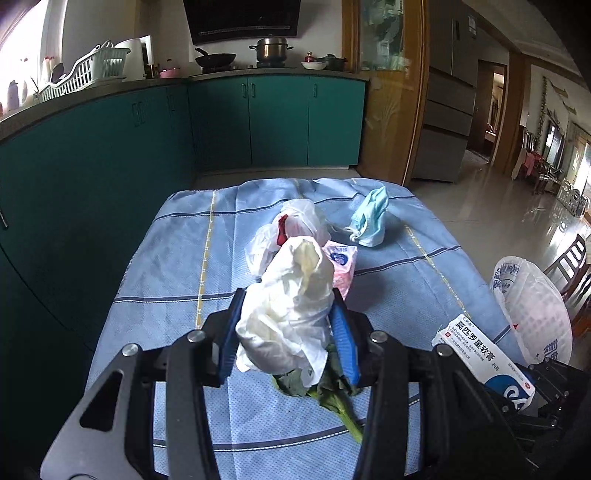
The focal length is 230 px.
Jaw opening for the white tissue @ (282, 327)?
4 cm, roughly.
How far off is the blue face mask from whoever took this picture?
Around 28 cm.
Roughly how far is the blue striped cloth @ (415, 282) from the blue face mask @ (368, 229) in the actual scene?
That's roughly 10 cm.
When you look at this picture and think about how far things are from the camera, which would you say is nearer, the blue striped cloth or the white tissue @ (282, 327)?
The white tissue.
